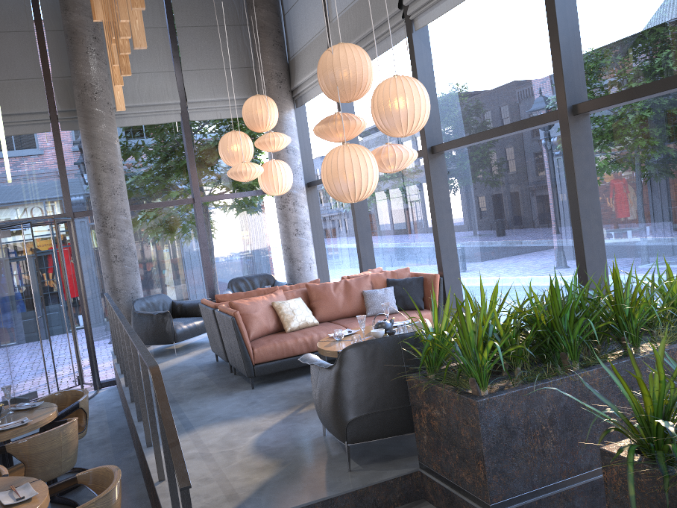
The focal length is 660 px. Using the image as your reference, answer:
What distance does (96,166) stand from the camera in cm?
900

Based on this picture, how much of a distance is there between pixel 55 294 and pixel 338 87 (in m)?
6.41

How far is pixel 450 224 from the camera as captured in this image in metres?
6.84

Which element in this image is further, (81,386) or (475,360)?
(81,386)

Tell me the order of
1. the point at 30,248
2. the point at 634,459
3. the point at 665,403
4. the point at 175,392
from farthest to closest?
the point at 30,248
the point at 175,392
the point at 665,403
the point at 634,459

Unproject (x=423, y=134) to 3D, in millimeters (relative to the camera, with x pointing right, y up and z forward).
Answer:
(870, 1216, 6742)

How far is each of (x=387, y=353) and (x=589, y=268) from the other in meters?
1.94

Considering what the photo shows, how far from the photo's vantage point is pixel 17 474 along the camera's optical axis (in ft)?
16.3

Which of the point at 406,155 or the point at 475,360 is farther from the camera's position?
the point at 406,155

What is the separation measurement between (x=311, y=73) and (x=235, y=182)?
3.03m

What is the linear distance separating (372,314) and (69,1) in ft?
19.8

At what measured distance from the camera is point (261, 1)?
9833 mm

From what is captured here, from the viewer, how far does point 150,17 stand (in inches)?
384

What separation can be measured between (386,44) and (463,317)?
4.82 m

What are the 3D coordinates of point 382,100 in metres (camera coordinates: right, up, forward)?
(0.33, 1.17, 5.04)

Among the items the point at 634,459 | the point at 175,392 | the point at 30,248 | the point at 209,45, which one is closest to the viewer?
the point at 634,459

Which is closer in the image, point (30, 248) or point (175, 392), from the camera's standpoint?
point (175, 392)

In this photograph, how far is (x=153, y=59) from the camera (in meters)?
9.78

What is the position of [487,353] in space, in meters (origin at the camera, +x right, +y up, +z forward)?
(0.72, -0.48, 3.20)

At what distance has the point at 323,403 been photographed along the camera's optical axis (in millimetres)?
4015

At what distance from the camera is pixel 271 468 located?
4.06 meters

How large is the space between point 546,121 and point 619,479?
11.1ft

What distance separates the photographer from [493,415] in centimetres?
312
